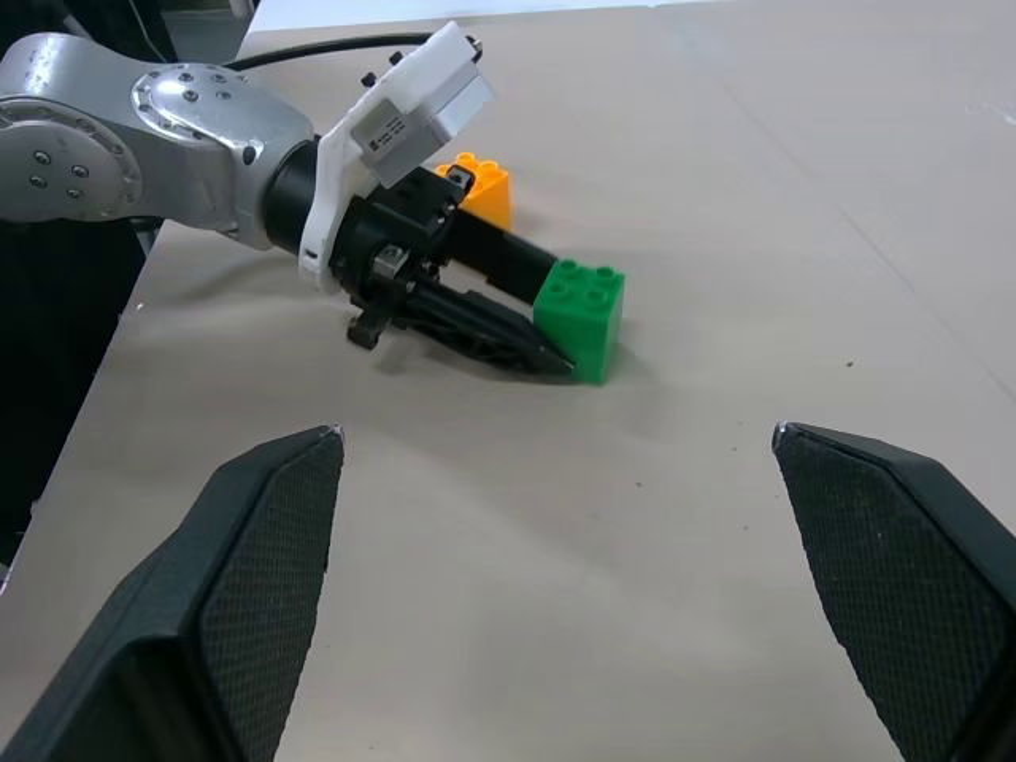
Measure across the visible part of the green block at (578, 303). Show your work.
Physical span ≈ 3.8 cm
Edge pixels: (569, 358), (585, 267)
Span in pixels = sqrt((585 - 569)^2 + (358 - 267)^2) = 92 px
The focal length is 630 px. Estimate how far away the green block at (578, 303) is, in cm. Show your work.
Depth = focal length * physical span / span in pixels = 630 * 3.8 / 92 = 26.0 cm
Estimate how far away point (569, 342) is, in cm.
25.0
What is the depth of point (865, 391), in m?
0.254
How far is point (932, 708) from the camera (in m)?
0.066
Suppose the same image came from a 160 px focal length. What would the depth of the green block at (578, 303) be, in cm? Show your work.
Depth = focal length * physical span / span in pixels = 160 * 3.8 / 92 = 6.6 cm
